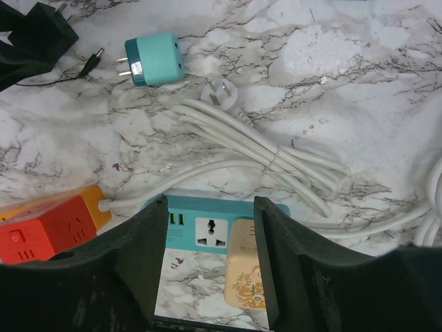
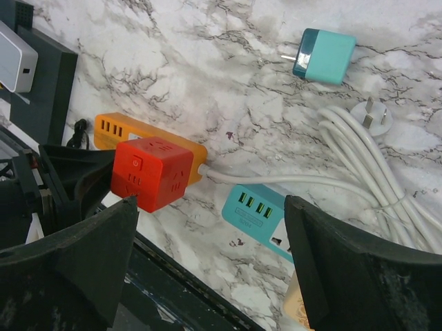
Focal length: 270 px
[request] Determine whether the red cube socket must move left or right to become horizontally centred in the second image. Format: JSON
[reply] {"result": "right"}
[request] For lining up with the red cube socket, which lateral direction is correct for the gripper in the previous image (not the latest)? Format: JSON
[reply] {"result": "left"}
